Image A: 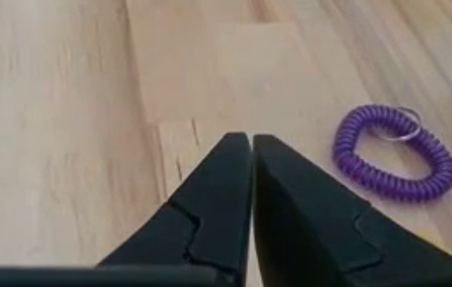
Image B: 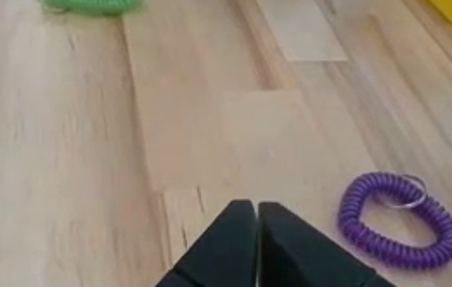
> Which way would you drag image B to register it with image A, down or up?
Up.
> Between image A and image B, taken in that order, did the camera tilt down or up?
Up.
